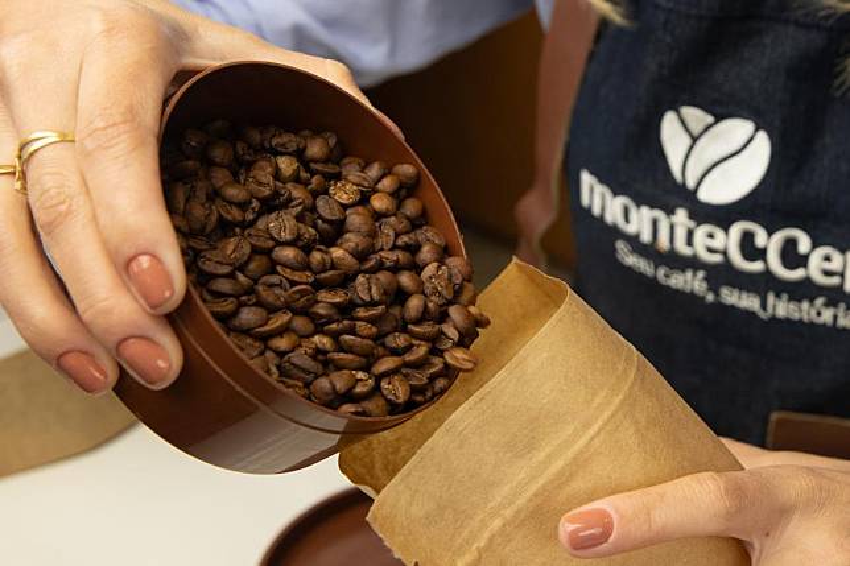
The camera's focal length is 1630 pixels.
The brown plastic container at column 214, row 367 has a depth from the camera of forty centimetres.
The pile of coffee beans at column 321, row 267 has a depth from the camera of forty-three centimetres.
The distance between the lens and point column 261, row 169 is forty-four centimetres.
